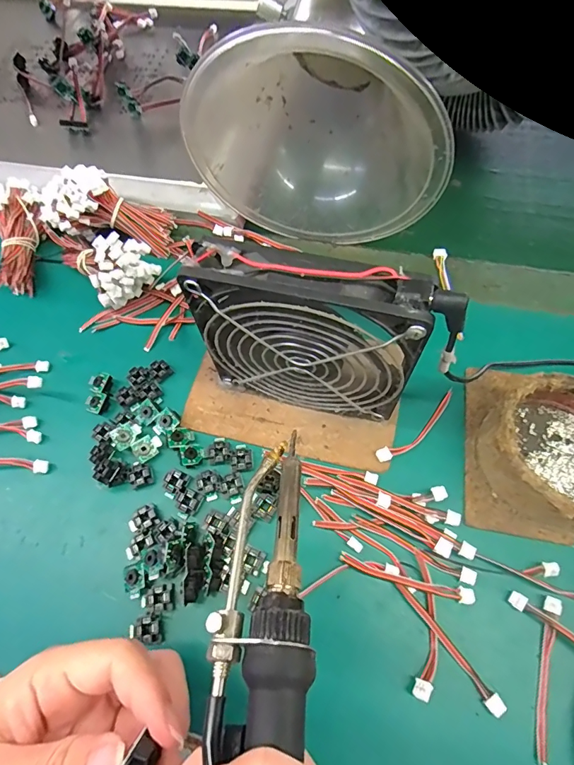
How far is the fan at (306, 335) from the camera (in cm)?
23.7
